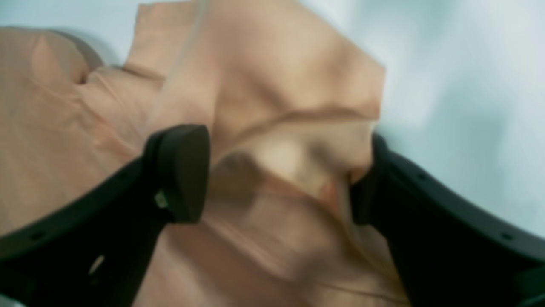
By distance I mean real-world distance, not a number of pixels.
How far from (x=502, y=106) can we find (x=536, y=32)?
4.0cm

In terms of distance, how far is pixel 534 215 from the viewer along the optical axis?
0.110 meters

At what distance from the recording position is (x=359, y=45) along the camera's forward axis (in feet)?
0.395

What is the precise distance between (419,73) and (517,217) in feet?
0.280

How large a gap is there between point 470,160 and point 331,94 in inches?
3.12

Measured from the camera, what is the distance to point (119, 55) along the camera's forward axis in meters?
0.170

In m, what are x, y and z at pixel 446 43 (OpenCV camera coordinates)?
(0.091, -0.058, 0.121)

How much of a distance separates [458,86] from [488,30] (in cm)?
3.1

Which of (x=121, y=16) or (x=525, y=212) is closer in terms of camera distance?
(x=525, y=212)

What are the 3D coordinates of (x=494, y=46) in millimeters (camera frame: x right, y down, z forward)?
(112, -54, 116)

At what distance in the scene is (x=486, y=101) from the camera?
0.381 ft

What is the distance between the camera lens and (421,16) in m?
0.125

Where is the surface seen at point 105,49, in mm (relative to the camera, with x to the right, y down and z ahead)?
(-125, -77, 172)

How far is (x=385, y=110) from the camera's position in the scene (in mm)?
118

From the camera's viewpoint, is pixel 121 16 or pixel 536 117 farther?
pixel 121 16

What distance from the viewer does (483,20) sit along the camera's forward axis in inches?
4.64

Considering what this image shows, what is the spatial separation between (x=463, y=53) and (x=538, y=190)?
0.076 m

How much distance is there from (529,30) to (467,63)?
31 mm

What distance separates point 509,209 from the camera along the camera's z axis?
11.2 centimetres

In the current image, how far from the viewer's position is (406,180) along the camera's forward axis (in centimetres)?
7.0
